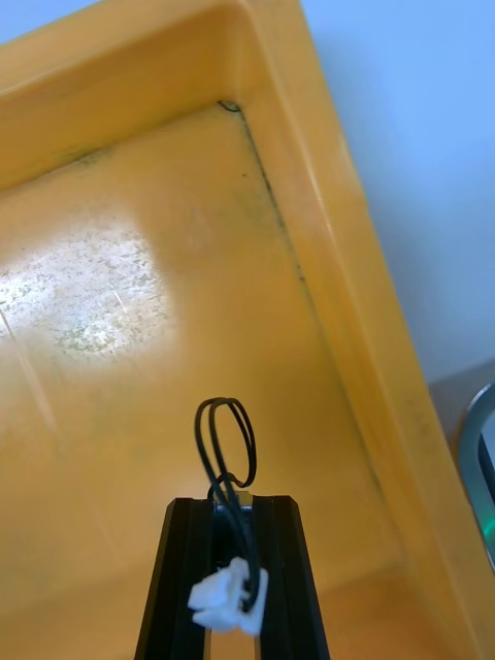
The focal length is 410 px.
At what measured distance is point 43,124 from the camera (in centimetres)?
16.0

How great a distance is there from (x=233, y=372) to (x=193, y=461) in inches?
2.14

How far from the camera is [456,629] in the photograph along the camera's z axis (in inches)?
6.80

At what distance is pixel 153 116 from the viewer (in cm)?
18.6

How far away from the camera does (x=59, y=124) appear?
0.16 meters

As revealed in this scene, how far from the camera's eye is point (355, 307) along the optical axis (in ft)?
0.47

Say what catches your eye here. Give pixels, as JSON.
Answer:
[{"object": "looped black cable", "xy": [224, 433]}, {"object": "white plug", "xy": [228, 599]}]

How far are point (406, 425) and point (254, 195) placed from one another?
0.416 ft

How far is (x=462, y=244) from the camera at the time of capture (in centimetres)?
20.8

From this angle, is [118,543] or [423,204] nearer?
[423,204]

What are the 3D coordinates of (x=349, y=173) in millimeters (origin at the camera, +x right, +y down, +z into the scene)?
(38, -50, 138)

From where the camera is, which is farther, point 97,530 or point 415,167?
point 97,530

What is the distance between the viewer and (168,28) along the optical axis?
13.3 centimetres

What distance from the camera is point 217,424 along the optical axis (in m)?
0.22

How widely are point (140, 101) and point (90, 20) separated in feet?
0.14

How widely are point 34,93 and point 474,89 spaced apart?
0.20 meters

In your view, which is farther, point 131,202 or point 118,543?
point 118,543

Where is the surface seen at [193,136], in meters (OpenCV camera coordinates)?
(-0.022, -0.091, 0.199)
